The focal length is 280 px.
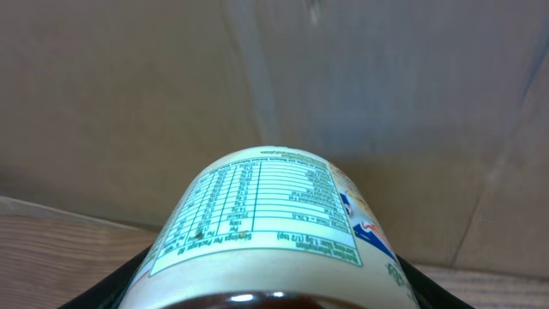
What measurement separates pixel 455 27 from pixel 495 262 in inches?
7.55

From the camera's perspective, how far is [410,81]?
0.471 feet

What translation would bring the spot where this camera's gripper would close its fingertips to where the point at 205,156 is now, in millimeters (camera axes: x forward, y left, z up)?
(128, 53, 32)

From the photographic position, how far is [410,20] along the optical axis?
125mm

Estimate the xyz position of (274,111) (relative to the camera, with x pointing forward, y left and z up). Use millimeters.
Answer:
(176, -2, 27)

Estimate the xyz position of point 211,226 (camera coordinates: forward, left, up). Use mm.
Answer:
(64, 14, -17)

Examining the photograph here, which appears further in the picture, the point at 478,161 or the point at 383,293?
the point at 478,161

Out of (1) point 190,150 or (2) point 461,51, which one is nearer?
(2) point 461,51

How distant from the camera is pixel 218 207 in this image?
0.07m

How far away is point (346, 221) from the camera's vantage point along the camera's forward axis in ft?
0.22

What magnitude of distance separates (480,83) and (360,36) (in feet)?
0.21

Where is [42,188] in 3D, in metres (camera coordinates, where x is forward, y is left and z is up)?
(0.361, 0.301, -0.046)

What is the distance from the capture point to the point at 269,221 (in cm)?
6.2

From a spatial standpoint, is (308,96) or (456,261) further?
(456,261)

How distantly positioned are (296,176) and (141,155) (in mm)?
207

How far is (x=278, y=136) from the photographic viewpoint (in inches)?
7.44

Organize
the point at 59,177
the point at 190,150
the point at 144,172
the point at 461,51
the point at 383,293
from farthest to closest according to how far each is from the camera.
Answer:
the point at 59,177
the point at 144,172
the point at 190,150
the point at 461,51
the point at 383,293

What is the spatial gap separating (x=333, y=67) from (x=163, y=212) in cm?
24.8

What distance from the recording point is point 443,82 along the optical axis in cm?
13.9

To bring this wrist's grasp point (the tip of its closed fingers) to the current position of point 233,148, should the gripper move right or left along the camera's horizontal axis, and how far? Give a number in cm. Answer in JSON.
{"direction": "left", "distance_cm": 2.8}

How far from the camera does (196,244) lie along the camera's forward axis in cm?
6.0

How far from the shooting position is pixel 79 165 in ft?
0.94

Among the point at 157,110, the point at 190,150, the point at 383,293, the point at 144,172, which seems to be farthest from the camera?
the point at 144,172

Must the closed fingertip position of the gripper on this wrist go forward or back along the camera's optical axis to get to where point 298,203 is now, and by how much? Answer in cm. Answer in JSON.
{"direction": "back", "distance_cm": 2.7}

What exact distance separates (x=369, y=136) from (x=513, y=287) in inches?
6.98

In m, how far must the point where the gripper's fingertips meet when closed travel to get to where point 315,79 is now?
0.10

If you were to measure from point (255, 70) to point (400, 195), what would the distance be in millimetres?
132
